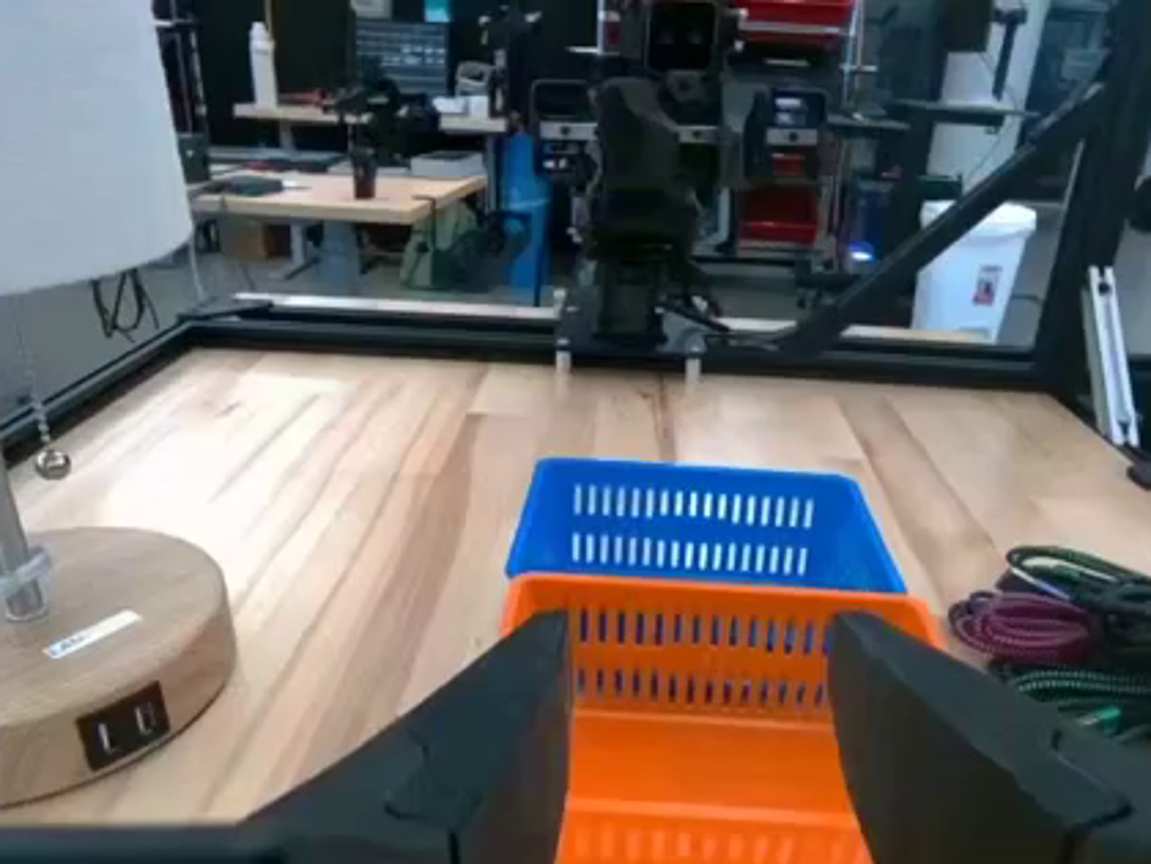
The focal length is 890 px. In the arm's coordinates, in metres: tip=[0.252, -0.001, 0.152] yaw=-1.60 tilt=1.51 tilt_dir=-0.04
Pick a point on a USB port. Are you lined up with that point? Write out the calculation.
USB port: at (121, 733)
Where the gripper would land if lowered straight down: below the picture
Error right in the picture ≈ -0.179 m
Error up in the picture ≈ 0.158 m
Picture right, in the arm's axes = (cos(yaw), sin(yaw)) = (cos(-1.60), sin(-1.60)) = (-0.029, -1.000)
Picture up, in the arm's axes = (-sin(yaw), cos(yaw)) = (1.000, -0.029)
Move = error right * picture right + error up * picture up = -0.179 * (-0.029, -1.000) + 0.158 * (1.000, -0.029) = (0.163, 0.174) m
New position = tip + move = (0.252, -0.001) + (0.163, 0.174) = (0.415, 0.173) m
Length of the move = sqrt(0.163^2 + 0.174^2) = 0.238 m
Lined up (within 0.02 m)? 0.238 >= 0.02, so no
